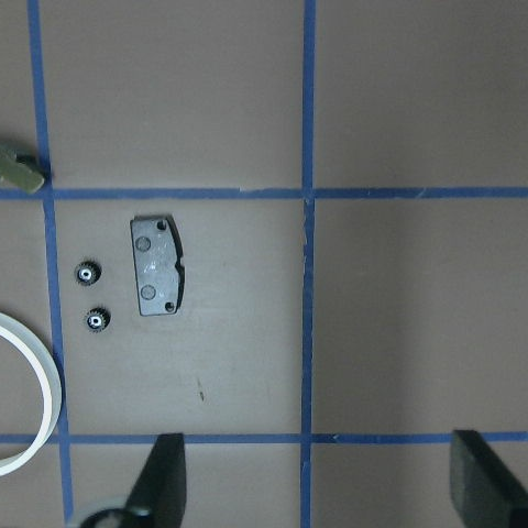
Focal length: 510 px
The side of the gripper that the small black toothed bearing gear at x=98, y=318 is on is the left.
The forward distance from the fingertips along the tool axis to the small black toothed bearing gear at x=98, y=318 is 31 centimeters.
